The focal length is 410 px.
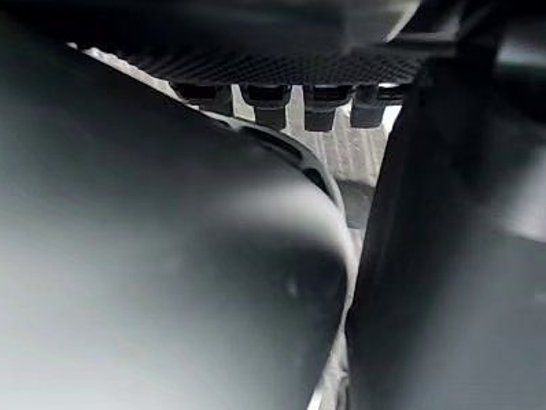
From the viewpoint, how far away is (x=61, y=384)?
49mm

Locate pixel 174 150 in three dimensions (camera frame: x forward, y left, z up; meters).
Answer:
(0.064, 0.015, 0.009)

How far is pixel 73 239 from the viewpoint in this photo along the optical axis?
52 mm

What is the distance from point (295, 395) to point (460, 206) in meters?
0.044

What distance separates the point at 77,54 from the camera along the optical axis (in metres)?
0.065

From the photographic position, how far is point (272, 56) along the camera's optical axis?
68 mm

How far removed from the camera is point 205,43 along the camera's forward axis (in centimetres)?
6.4

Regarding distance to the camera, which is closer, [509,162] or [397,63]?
[509,162]

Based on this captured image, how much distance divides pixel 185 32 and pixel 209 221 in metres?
0.029

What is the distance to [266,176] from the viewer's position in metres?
0.075

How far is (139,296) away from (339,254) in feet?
0.140

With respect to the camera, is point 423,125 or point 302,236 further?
point 302,236

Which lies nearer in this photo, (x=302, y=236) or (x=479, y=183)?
(x=479, y=183)

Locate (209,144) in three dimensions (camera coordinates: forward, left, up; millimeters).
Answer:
(70, 11, 10)

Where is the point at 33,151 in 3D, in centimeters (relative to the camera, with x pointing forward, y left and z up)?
(5.3, 3.0, 0.7)

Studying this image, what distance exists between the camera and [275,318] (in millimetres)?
67

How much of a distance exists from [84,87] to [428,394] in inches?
2.57

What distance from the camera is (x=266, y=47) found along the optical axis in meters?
0.065

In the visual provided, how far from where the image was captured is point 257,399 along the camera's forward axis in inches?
2.55
